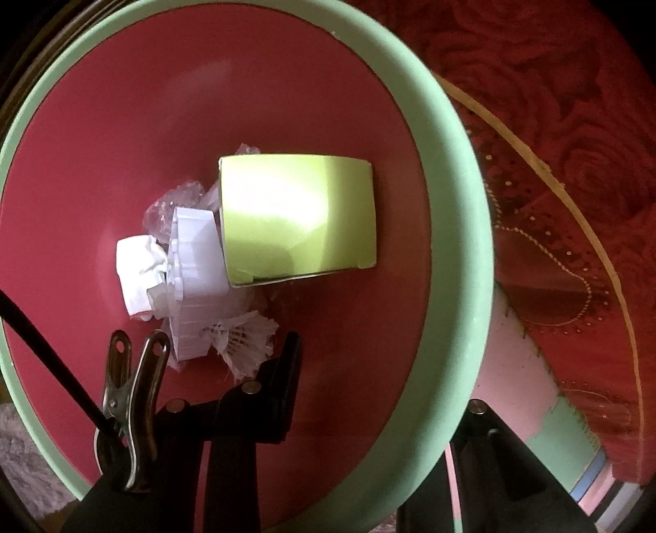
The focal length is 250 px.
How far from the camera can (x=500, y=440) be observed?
0.06 meters

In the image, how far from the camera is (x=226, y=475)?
43 mm

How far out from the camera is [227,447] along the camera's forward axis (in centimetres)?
5.2

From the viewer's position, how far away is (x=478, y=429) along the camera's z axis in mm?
64

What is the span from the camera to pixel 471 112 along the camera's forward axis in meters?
0.12

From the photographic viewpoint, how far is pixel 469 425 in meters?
0.07

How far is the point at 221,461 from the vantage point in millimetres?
47

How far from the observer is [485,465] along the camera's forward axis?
0.05 meters
